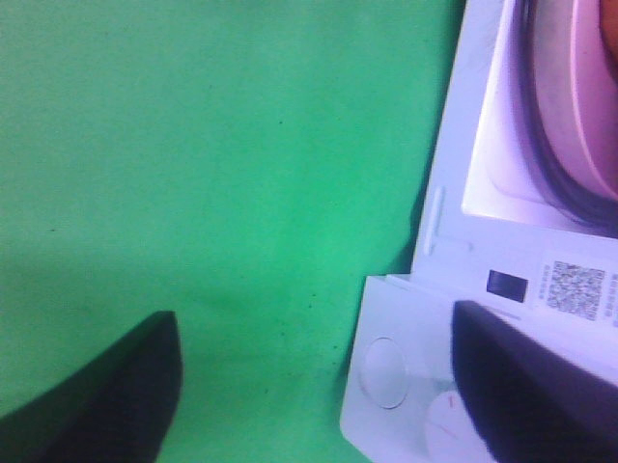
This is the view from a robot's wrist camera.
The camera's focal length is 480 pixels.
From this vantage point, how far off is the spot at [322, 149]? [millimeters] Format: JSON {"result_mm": 260}
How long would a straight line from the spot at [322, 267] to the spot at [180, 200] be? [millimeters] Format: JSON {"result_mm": 88}
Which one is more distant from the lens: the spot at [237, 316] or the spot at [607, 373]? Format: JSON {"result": "spot at [237, 316]"}
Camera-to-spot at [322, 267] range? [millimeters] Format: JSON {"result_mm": 270}
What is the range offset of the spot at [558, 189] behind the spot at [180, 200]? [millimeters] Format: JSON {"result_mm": 57}
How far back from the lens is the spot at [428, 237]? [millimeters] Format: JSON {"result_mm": 257}
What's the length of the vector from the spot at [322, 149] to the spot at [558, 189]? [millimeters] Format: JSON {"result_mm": 143}
